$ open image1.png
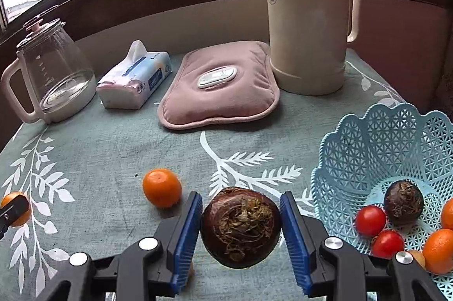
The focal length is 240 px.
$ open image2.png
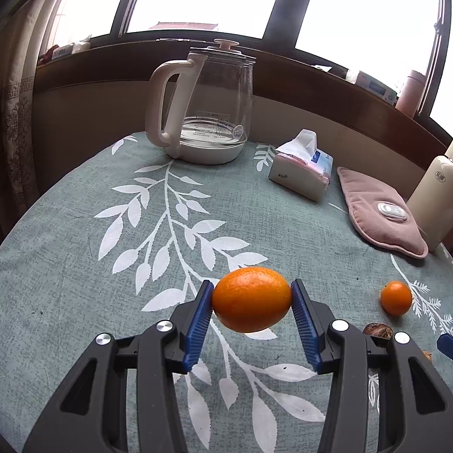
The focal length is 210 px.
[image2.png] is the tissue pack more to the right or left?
right
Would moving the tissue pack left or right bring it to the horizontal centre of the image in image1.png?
right
